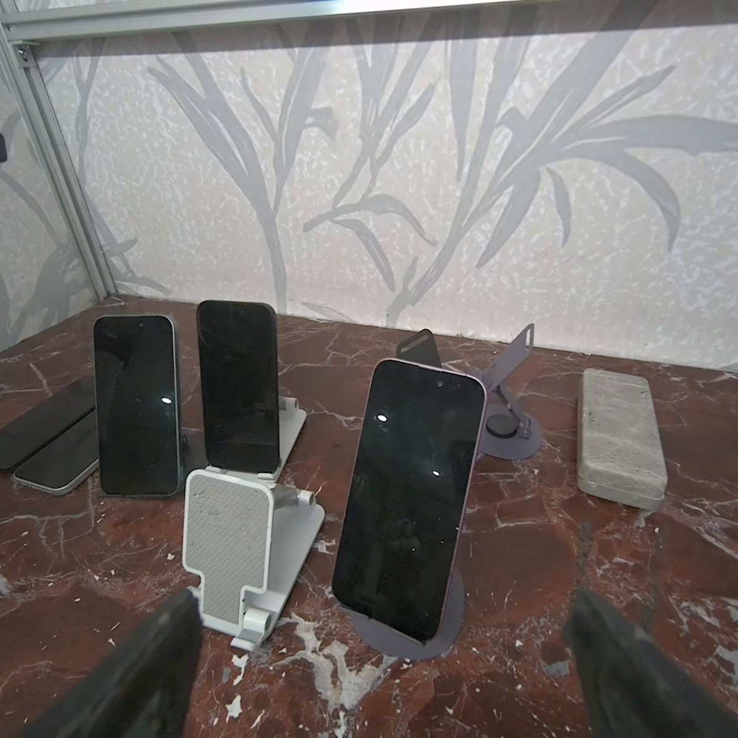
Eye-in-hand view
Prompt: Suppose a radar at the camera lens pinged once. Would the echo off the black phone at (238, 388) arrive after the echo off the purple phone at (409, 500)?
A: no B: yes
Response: B

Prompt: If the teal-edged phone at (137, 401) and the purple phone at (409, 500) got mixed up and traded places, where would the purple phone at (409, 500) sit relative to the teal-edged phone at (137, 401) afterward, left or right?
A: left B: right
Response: A

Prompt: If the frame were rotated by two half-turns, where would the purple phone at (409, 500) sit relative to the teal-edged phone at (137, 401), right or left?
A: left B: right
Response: B

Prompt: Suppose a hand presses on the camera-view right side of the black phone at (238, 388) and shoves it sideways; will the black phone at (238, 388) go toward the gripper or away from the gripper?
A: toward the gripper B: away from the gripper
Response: B

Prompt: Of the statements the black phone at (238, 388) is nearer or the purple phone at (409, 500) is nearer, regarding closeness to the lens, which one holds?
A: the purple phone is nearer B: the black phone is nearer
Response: A

